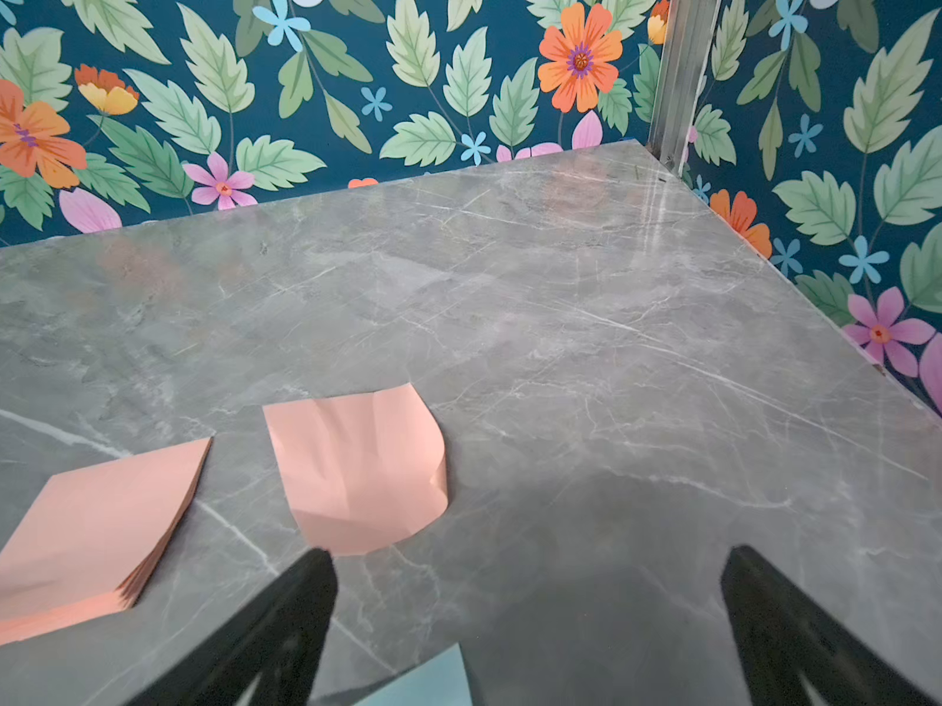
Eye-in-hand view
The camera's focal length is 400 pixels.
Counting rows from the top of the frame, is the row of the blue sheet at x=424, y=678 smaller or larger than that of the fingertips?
Larger.
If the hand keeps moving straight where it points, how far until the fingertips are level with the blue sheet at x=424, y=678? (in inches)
Approx. 0.6 in.
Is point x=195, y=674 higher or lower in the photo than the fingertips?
Lower.
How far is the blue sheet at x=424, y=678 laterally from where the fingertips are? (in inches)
1.4 in to the left.
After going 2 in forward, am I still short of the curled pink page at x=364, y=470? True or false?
True.
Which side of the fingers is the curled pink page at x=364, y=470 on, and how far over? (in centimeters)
7.3 cm to the left.
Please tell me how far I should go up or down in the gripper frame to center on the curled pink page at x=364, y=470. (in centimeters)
4.3 cm down.
